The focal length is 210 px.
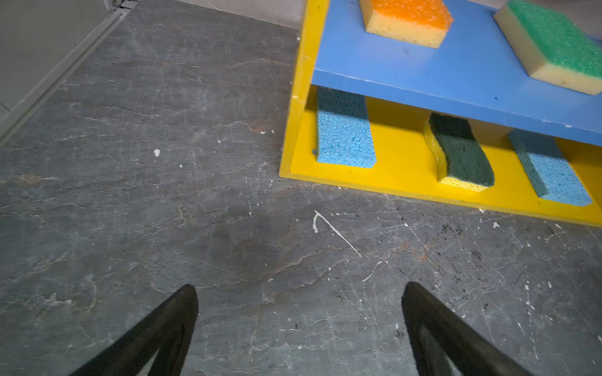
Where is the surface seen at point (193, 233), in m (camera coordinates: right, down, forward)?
(-0.112, 0.052, 0.219)

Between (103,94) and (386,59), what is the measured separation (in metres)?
0.350

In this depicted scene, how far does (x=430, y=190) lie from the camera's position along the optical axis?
28.5 centimetres

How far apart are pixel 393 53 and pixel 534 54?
0.145m

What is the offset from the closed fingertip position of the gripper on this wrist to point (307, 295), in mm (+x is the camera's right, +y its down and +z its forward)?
(7, 58, 114)

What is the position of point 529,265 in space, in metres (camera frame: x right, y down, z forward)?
(0.293, 0.103, 0.269)

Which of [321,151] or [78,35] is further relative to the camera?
[78,35]

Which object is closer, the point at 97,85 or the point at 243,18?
the point at 97,85

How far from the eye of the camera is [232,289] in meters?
0.202

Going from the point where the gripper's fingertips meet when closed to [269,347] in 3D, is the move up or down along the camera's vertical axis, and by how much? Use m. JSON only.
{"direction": "down", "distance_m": 0.088}

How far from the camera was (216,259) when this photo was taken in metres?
0.212

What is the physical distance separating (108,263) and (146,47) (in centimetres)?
31.3

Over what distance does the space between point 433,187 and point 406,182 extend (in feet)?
0.130

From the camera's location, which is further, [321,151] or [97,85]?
[97,85]

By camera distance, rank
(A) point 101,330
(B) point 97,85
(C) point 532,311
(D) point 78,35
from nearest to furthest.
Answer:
(A) point 101,330 < (C) point 532,311 < (B) point 97,85 < (D) point 78,35

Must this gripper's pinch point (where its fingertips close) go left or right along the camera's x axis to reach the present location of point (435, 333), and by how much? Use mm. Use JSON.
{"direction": "right", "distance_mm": 48}

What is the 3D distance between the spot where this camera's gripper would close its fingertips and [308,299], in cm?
12.8

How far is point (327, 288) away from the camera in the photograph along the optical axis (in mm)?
216

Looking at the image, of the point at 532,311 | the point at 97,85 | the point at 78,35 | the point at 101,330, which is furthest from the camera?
the point at 78,35

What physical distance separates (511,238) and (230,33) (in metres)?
0.538

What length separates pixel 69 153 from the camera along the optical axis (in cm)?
23.7

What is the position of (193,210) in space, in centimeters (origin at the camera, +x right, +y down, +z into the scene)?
(-11.7, 3.1, 23.0)

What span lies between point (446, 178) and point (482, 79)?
134 millimetres

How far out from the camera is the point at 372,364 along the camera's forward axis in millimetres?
193

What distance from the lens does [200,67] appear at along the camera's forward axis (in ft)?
1.098

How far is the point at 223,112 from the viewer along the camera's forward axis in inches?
11.82

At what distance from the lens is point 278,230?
0.236 m
